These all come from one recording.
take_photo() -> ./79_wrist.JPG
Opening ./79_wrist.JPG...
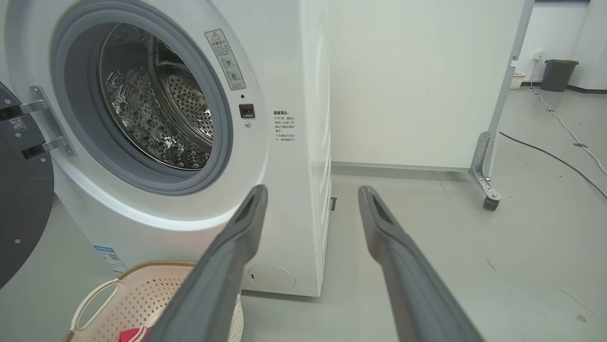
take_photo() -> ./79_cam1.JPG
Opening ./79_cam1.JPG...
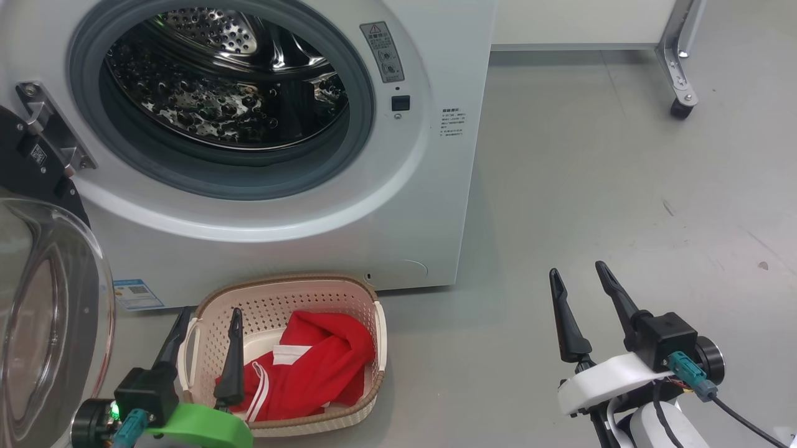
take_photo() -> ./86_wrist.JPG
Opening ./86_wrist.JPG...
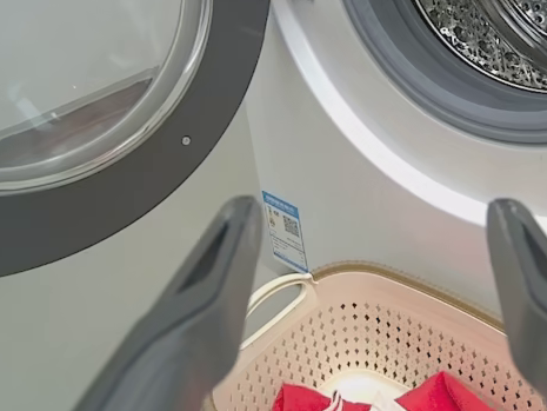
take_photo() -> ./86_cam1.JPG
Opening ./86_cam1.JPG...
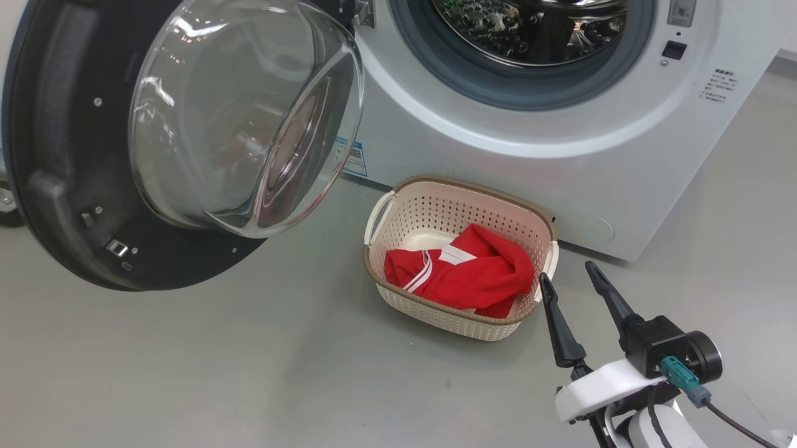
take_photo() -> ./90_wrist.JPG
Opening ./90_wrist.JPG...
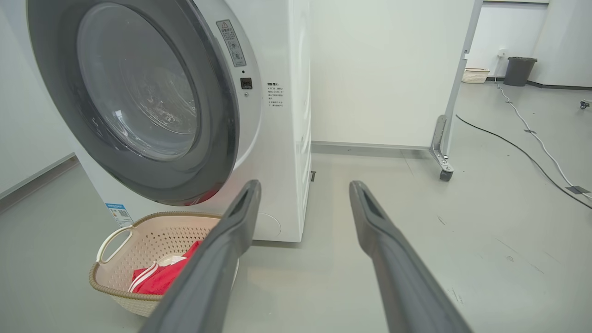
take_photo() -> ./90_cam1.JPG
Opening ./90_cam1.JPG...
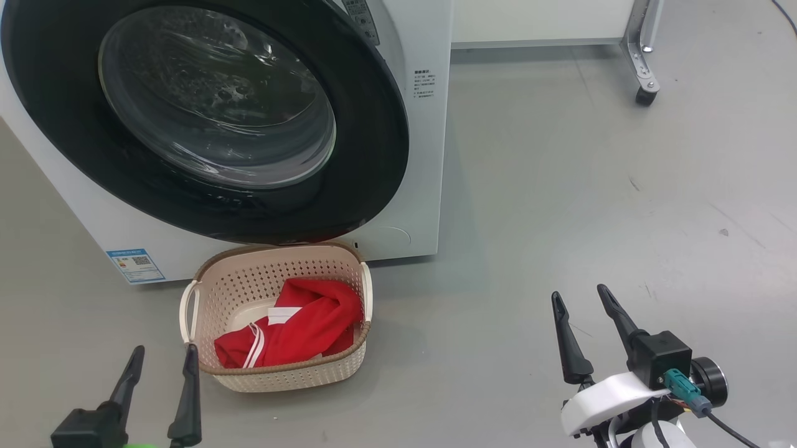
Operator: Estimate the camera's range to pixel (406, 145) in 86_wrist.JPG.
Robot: Estimated at 20.4 inches.
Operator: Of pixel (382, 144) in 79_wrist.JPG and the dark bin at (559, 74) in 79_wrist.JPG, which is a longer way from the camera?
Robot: The dark bin at (559, 74) in 79_wrist.JPG is more distant.
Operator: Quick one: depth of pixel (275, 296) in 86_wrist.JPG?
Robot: I'd say 21.9 inches.
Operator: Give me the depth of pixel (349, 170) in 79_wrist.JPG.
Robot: It's about 44.4 inches away.
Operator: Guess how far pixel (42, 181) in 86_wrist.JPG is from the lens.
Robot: Pixel (42, 181) in 86_wrist.JPG sits about 16.8 inches away.
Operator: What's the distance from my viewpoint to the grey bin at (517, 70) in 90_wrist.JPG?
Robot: 95.2 inches.
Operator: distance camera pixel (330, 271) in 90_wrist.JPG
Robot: 23.2 inches or so.
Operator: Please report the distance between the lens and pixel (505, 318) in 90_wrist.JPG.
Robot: Estimated at 18.0 inches.
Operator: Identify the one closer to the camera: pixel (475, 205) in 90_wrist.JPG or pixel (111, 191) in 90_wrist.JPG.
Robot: Pixel (111, 191) in 90_wrist.JPG is closer.
